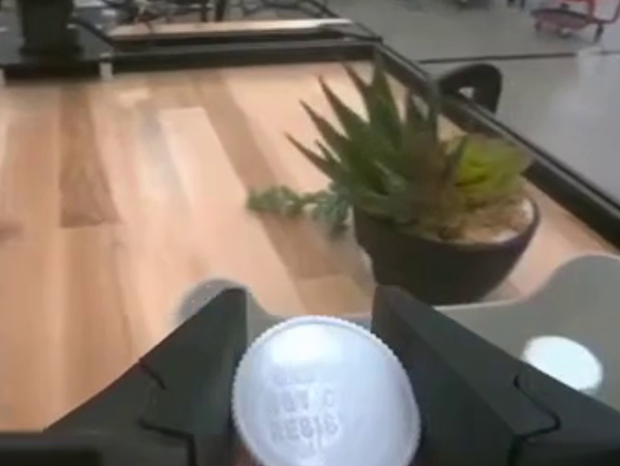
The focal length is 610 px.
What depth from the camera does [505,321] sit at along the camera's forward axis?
10.96 inches

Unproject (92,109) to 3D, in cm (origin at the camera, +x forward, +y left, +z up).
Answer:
(55.6, 20.8, 11.8)

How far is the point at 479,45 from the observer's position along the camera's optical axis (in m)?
3.583

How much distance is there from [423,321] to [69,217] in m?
0.363

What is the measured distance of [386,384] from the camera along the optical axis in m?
0.093

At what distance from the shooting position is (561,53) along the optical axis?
375.2 cm

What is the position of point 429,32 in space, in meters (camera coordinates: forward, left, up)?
(3.713, -0.716, 1.220)

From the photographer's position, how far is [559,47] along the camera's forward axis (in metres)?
3.814

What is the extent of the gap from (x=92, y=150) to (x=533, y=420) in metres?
0.479

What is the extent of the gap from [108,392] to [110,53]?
62.7cm

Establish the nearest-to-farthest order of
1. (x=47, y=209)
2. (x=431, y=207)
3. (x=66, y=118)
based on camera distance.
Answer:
(x=431, y=207)
(x=47, y=209)
(x=66, y=118)

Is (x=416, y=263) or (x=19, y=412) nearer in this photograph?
(x=19, y=412)

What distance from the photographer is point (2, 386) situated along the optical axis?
0.282 metres

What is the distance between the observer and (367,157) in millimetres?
313

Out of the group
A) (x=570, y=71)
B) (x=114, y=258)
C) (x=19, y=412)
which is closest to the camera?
(x=19, y=412)

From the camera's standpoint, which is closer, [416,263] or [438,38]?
[416,263]

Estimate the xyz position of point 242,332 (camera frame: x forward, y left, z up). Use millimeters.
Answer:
(90, 10, -15)

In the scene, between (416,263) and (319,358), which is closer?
(319,358)

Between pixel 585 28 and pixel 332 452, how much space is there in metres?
4.479

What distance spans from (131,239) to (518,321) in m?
0.238

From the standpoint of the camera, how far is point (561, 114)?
300.7 centimetres

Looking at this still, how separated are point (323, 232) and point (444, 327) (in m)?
0.327

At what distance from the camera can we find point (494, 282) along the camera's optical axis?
0.344 meters
